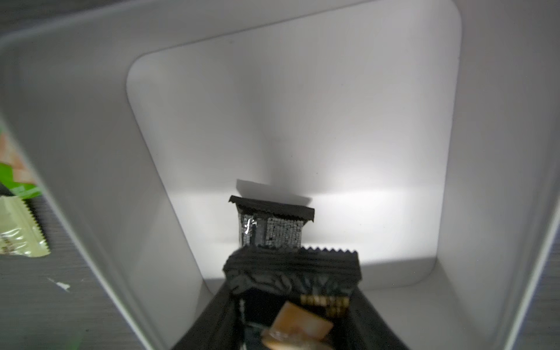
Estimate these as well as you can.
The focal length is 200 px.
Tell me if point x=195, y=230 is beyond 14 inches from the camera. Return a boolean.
False
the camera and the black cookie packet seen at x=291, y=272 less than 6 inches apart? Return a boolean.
True
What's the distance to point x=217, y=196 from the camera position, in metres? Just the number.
0.133
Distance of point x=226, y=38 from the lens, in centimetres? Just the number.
10.0
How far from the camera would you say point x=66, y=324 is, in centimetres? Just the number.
19.3
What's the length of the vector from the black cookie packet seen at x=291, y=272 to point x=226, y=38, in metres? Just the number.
0.106
